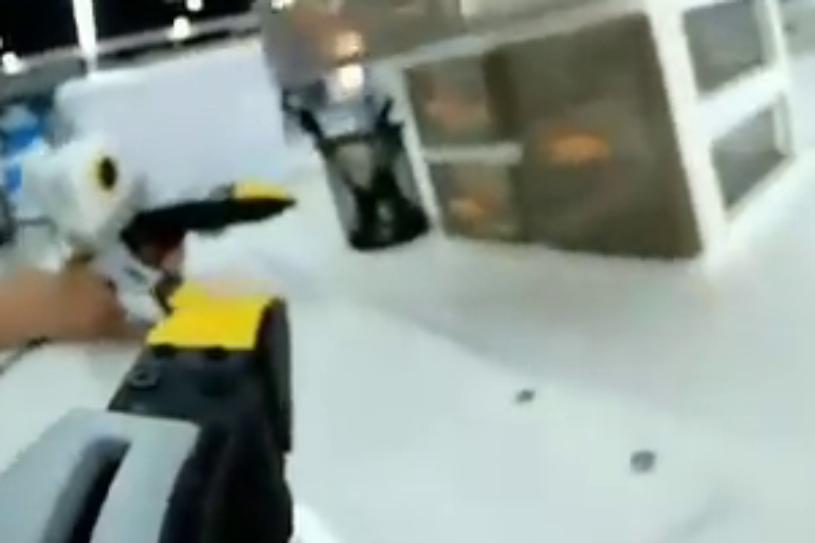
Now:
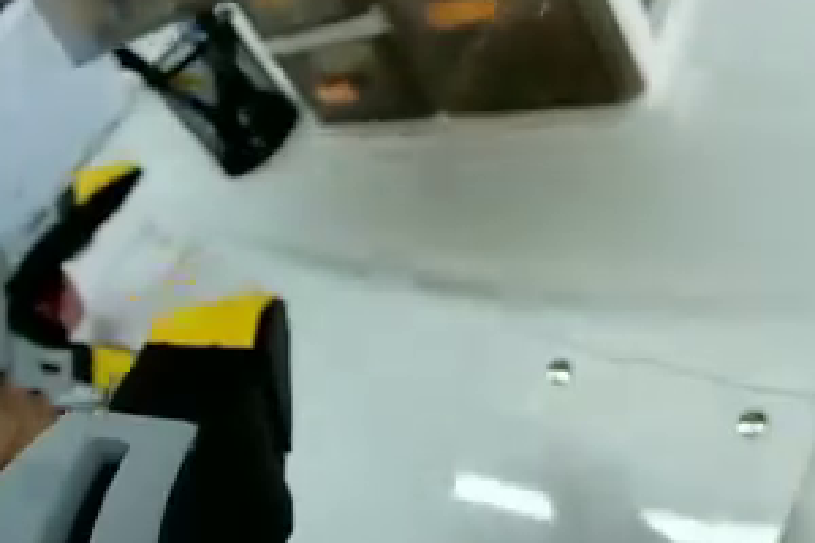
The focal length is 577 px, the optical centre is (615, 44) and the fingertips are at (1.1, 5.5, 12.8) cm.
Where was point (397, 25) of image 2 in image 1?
[524, 158]
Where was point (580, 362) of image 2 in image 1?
[542, 393]
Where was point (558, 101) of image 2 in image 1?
[635, 251]
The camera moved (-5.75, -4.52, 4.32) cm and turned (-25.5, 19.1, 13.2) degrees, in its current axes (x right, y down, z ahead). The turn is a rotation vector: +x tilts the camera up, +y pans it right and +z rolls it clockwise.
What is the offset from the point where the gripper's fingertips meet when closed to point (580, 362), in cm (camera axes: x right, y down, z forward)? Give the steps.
Same point in image 1: (542, 393)
Lens distortion: too large to triangulate
Depth ≈ 15.7 cm
Right of the camera ≈ -1.1 cm
Down from the camera ≈ 9.7 cm
From the fingertips = (right, down, depth) - fingertips = (-1.1, 9.7, 15.7) - (1.1, 5.5, 12.8) = (-2.2, 4.2, 2.9) cm
Is that point where the fingertips would close? no
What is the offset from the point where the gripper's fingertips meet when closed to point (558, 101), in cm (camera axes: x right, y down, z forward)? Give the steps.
Same point in image 1: (635, 251)
Lens distortion: small
Corrected for the turn = (635, 251) rotated by (25.5, -19.1, -13.2) degrees = (457, 1)
Shift in x = 457 - 558 = -101 px
Pixels from centre = 457 - 615 = -158 px
Depth = (focal length * move right - pixels from centre * move ahead) / shift = (577 * (-5.75) - (-158) * 4.32) / (-101) = (-3317.75 - (-682.56)) / (-101) = -2635.19 / (-101) = 26.1 cm
Right of the camera = (x - centre x) * depth / focal length = (558 - 615) * 26.1 / 577 = -2.6 cm
Down from the camera = (y - centre y) * depth / focal length = (101 - 44) * 26.1 / 577 = 2.6 cm
From the fingertips = (right, down, depth) - fingertips = (-2.6, 2.6, 26.1) - (1.1, 5.5, 12.8) = (-3.7, -2.9, 13.3) cm
Is that point where the fingertips would close? no
